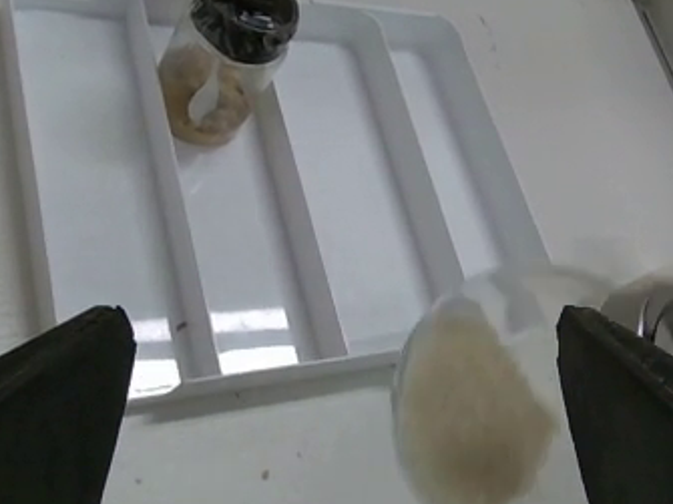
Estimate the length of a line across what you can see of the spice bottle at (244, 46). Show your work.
Actual size ≈ 5.8 cm
Edges: (185, 14), (279, 65)
Size in the image = sqrt((279 - 185)^2 + (65 - 14)^2) = 107 px
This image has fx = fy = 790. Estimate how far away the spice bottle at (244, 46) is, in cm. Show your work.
Depth = focal length * actual size / size in the image = 790 * 5.8 / 107 = 42.8 cm
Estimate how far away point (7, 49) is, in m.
0.464
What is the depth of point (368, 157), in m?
0.579
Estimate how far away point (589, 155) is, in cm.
73.1
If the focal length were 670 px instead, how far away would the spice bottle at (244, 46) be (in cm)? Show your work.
Depth = focal length * actual size / size in the image = 670 * 5.8 / 107 = 36.3 cm
